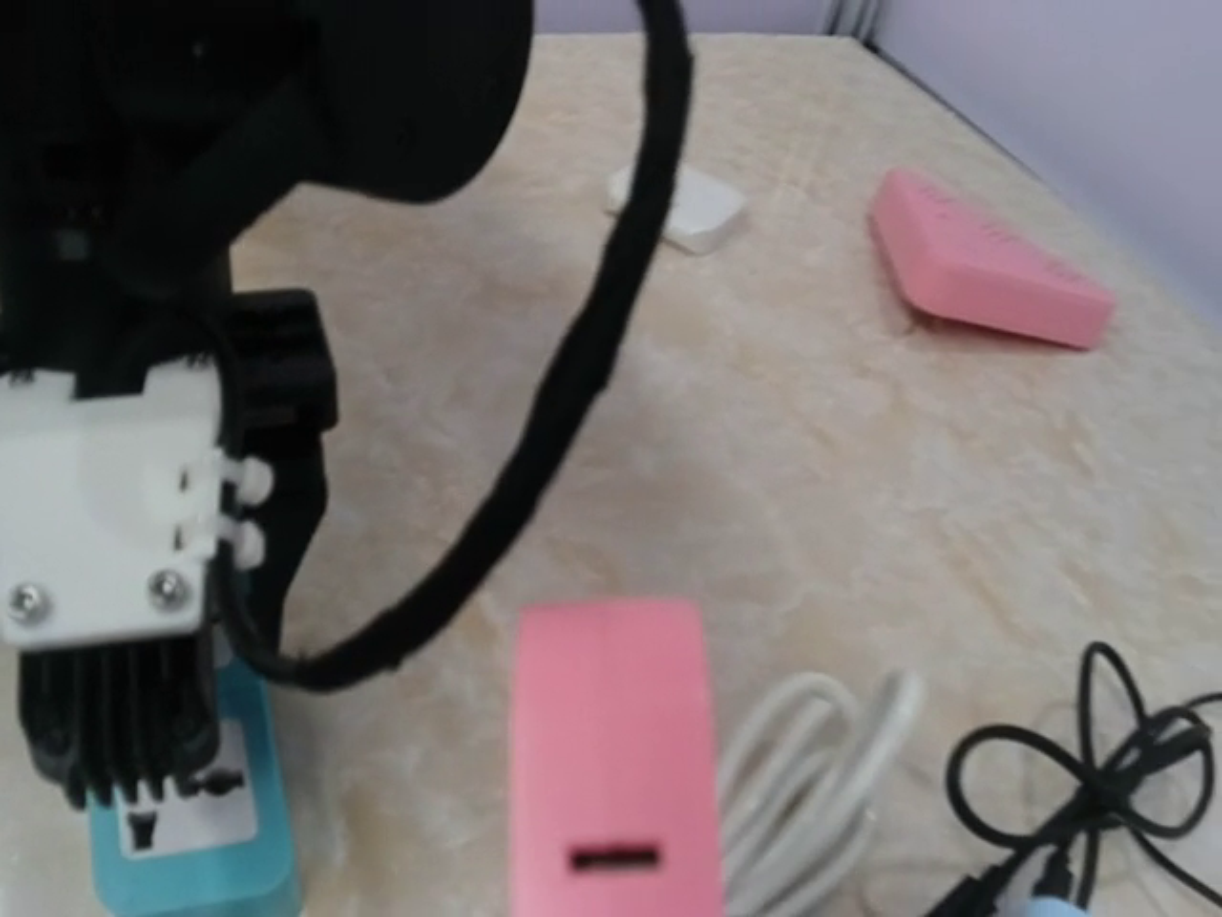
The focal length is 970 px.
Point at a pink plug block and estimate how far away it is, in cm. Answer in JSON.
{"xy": [961, 268], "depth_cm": 44.6}
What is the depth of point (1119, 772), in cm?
28.1
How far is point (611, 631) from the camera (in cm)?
8.4
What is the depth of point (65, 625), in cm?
15.5
